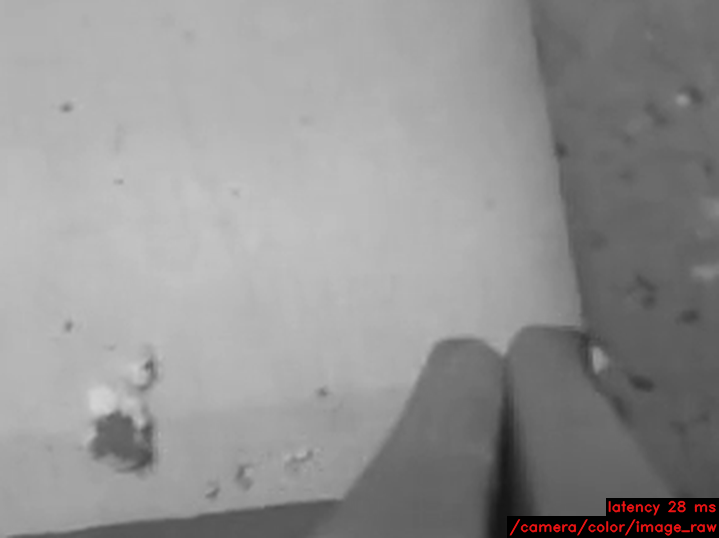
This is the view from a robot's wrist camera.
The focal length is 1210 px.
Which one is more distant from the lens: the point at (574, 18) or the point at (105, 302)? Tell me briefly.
I think the point at (105, 302).
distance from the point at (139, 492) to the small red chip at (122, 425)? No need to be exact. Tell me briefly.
Estimated: 1 cm.
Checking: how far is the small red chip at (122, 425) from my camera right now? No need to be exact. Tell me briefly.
About 17 cm from the camera.
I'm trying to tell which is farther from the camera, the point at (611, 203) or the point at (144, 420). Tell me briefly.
The point at (144, 420) is the farther one.
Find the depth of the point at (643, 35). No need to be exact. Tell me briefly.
Approximately 10 cm.
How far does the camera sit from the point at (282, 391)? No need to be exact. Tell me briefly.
Estimated at 16 cm.
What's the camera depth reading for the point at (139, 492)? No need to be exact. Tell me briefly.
Roughly 17 cm from the viewpoint.
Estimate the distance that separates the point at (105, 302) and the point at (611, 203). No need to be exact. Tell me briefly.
Roughly 8 cm in a straight line.
